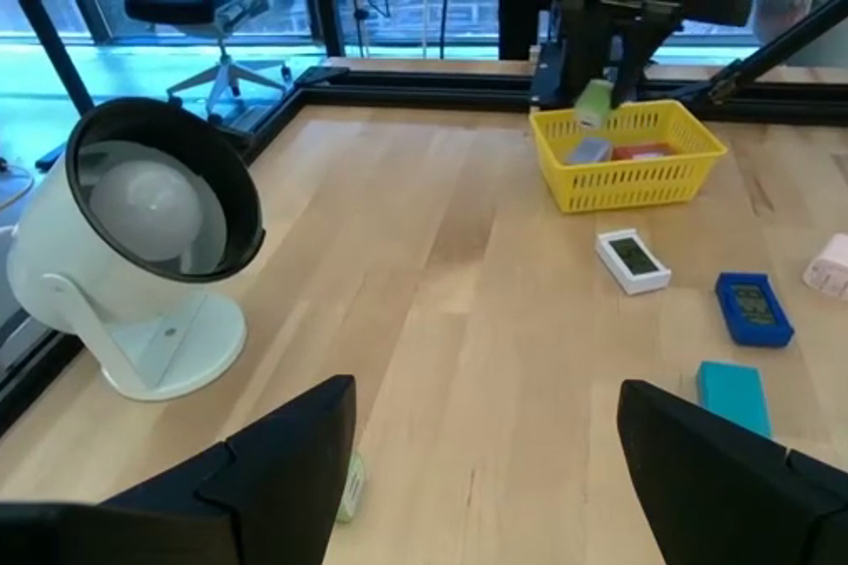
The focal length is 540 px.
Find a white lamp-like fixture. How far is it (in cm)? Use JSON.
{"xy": [137, 231], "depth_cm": 29.6}
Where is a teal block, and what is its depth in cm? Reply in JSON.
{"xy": [728, 383], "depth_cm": 33.7}
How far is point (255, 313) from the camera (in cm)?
43.4
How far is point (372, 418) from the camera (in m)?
0.354
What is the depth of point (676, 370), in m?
0.367
